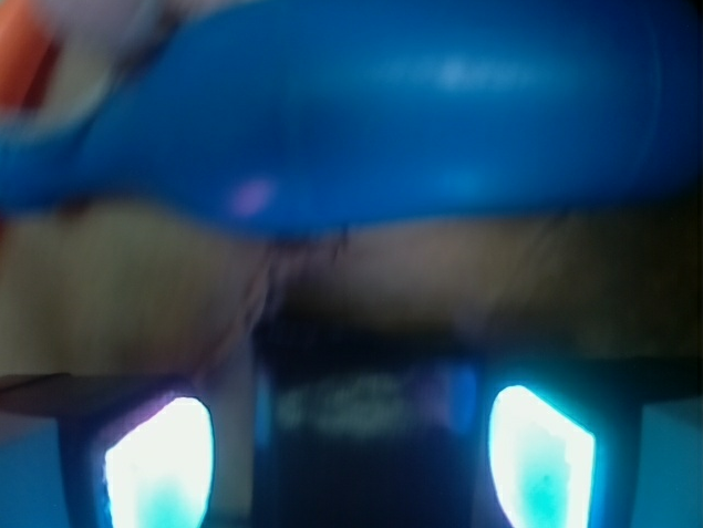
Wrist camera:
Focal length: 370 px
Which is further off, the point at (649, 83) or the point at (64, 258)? the point at (64, 258)
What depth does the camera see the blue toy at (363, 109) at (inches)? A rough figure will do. 2 inches
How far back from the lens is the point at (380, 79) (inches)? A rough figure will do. 2 inches
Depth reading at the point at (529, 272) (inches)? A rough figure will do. 3 inches
